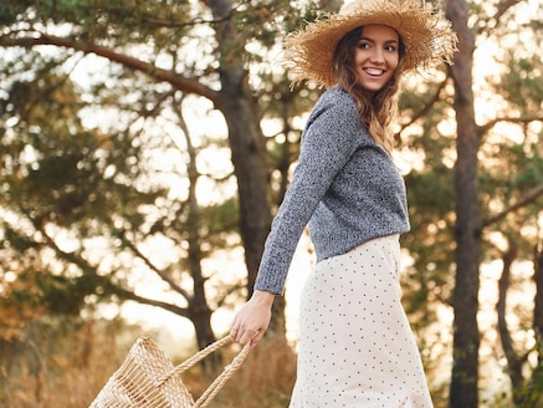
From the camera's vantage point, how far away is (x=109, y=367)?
7.19 meters

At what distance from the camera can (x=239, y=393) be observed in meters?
7.69

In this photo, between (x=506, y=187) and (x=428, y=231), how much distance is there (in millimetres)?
1938

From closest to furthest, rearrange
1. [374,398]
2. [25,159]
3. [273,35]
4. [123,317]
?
1. [374,398]
2. [273,35]
3. [25,159]
4. [123,317]

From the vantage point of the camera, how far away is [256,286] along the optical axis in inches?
98.0

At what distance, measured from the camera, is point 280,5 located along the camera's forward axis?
612 cm

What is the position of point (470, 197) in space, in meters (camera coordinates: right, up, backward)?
(1.98, 0.07, -9.38)

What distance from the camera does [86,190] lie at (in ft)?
36.0

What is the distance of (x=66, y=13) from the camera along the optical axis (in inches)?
258

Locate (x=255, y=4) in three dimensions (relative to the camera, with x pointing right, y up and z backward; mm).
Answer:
(-112, 1392, -6606)

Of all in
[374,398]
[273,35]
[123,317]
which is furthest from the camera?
[123,317]

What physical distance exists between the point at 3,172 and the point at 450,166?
18.6 ft

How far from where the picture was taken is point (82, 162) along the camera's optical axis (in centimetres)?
1092

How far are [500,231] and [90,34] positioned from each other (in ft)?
26.8

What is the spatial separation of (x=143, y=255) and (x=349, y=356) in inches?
423

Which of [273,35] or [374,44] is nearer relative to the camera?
[374,44]

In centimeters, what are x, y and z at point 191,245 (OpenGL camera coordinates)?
(-111, -58, -1327)

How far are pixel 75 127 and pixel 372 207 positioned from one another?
9739 mm

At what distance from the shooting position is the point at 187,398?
2.76 metres

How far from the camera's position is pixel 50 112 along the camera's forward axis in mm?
11074

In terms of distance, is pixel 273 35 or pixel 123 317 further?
pixel 123 317

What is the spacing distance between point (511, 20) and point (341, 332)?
7982 mm

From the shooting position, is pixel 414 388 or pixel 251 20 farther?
pixel 251 20
